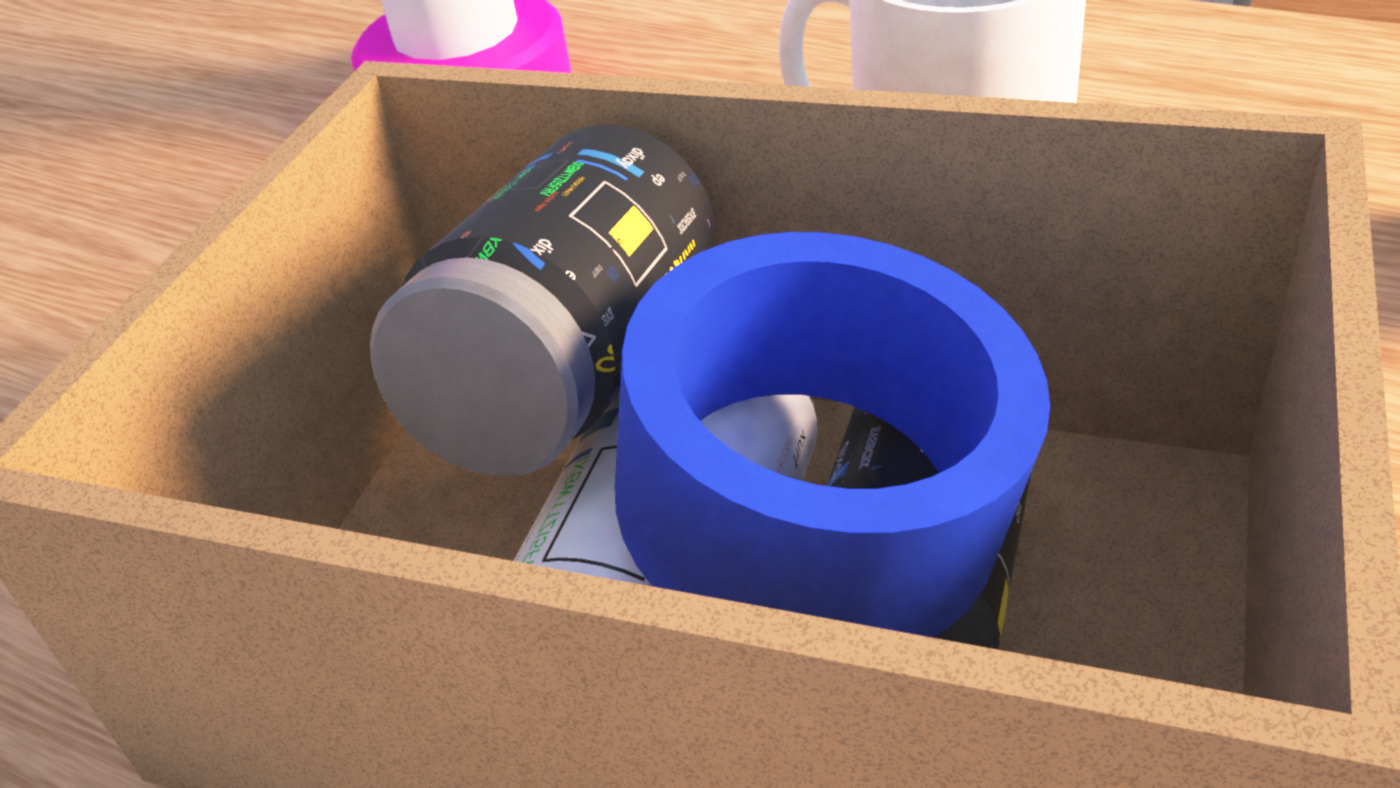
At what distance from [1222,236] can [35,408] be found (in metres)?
0.314

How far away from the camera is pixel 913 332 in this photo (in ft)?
1.103

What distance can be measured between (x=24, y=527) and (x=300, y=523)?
0.071m

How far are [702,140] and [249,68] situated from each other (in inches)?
16.15

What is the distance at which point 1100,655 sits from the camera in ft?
1.199

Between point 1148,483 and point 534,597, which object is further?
point 1148,483

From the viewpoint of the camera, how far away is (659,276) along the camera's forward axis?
358 millimetres

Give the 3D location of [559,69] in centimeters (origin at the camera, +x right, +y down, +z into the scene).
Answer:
(-6.8, -15.8, 63.6)

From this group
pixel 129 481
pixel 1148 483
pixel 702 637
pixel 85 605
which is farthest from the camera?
pixel 1148 483

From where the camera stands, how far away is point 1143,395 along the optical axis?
41.2cm

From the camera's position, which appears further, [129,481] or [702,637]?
[129,481]

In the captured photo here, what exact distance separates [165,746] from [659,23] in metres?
0.471

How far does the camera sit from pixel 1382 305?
467 mm

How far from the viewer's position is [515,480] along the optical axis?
444 millimetres

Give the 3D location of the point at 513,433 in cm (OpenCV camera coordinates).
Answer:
(-4.7, 1.0, 32.8)

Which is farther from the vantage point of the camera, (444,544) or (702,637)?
(444,544)

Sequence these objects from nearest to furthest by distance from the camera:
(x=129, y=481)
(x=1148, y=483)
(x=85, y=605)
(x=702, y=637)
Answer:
1. (x=702, y=637)
2. (x=85, y=605)
3. (x=129, y=481)
4. (x=1148, y=483)

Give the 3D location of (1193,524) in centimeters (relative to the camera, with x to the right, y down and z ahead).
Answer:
(15.0, 4.0, 39.7)

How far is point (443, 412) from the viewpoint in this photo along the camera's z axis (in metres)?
0.332

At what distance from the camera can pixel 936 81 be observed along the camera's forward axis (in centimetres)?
45.6

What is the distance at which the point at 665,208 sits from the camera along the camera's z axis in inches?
14.55

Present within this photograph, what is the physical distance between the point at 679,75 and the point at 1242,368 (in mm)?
346

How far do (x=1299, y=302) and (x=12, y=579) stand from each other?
0.331 metres
